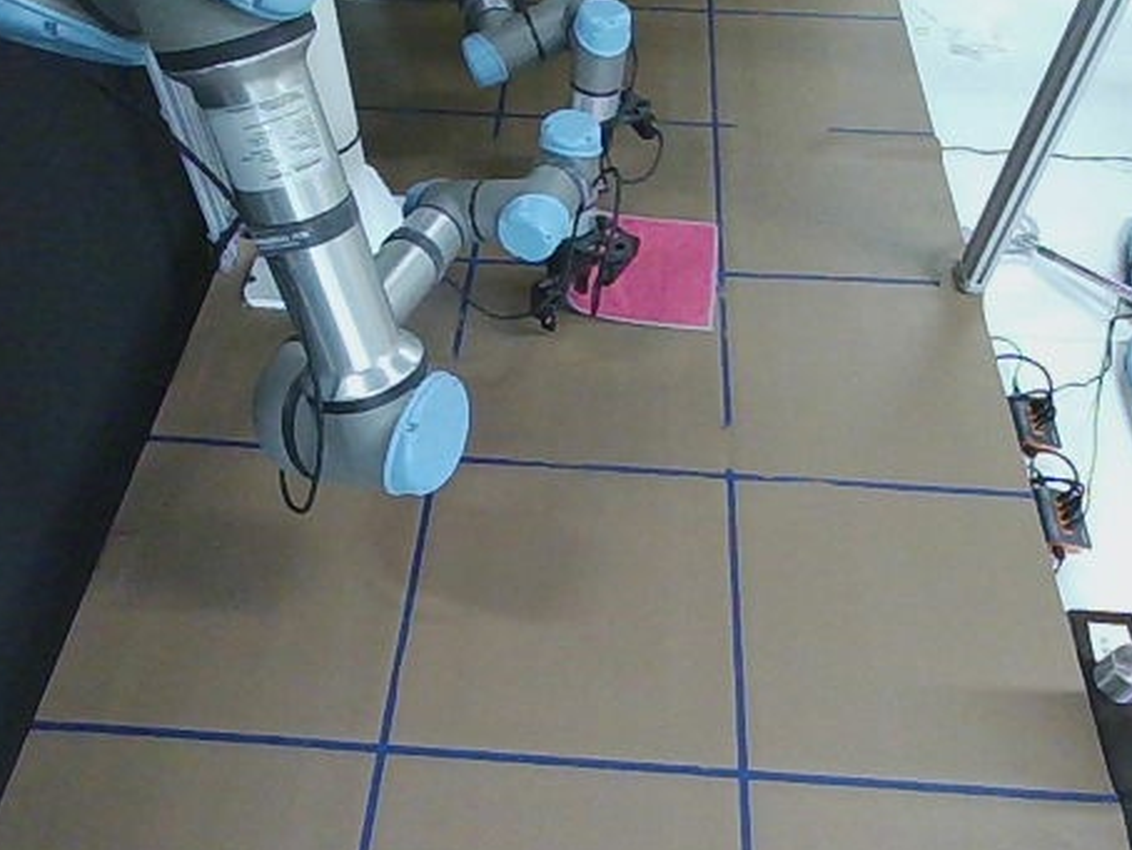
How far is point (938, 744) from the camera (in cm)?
102.6
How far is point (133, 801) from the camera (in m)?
0.987
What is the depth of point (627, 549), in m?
1.165
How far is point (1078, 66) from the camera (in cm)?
112.5
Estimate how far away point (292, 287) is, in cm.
75.0
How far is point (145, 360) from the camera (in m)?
1.447
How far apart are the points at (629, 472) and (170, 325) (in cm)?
83.4
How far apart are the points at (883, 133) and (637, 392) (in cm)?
79.3
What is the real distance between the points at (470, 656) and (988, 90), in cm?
168.9
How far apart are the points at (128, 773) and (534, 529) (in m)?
0.544
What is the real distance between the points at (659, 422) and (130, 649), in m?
0.739
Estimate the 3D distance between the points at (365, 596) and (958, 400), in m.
0.870
